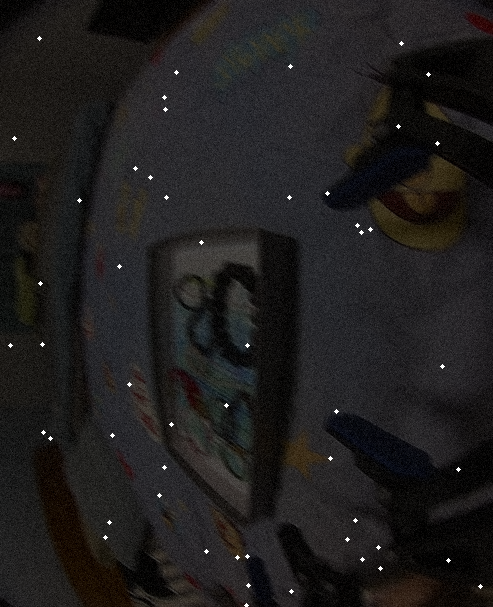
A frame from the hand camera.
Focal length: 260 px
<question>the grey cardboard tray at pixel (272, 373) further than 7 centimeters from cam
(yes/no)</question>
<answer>yes</answer>
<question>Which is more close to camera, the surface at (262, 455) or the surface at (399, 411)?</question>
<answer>the surface at (399, 411)</answer>
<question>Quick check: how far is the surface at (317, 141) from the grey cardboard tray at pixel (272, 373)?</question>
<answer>17.1 centimeters</answer>
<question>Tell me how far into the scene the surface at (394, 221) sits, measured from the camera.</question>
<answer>13.0 centimeters</answer>
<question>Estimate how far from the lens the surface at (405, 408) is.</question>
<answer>13.8 centimeters</answer>
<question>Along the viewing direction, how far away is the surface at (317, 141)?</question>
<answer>15.0 centimeters</answer>
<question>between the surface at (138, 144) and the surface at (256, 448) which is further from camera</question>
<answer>the surface at (138, 144)</answer>
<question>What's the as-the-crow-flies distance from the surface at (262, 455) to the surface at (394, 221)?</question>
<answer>19.9 centimeters</answer>
